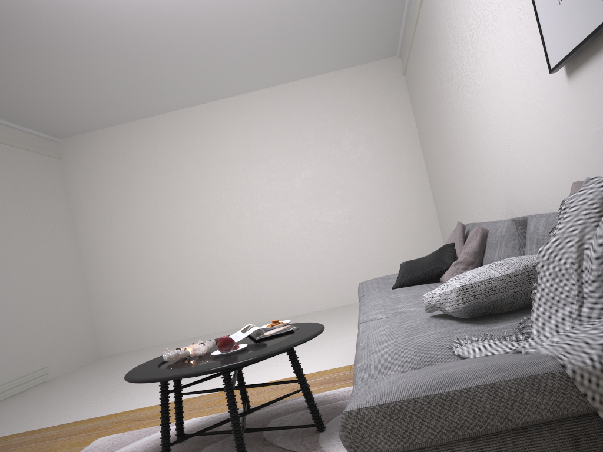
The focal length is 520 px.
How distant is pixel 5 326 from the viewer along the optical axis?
5.71m

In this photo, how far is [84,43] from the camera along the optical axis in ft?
16.3

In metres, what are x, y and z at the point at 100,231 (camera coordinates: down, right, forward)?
(0.06, -3.19, 7.52)

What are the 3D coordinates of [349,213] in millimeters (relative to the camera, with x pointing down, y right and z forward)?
(-175, 376, 7230)

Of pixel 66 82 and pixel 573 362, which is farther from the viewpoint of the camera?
pixel 66 82

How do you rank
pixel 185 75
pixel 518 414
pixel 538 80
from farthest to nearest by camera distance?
pixel 185 75, pixel 538 80, pixel 518 414

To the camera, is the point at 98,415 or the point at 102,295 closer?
the point at 98,415

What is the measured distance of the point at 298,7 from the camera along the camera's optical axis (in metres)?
5.18

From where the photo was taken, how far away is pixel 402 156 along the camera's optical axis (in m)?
7.19

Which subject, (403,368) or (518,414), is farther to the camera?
(403,368)

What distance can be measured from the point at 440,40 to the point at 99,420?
13.3 feet

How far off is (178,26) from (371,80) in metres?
3.04

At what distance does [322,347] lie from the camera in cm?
444

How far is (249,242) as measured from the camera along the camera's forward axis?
7332 mm

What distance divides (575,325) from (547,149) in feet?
5.69

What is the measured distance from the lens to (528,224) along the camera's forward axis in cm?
234

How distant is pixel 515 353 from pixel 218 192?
6550mm

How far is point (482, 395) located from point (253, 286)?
651cm

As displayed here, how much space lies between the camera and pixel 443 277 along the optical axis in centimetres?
302

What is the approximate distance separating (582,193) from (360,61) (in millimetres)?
6141

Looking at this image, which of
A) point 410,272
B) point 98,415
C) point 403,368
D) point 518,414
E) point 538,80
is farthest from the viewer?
point 98,415

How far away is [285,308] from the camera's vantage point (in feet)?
23.8

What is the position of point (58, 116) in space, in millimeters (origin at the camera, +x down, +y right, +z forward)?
(-1411, -3380, 6669)
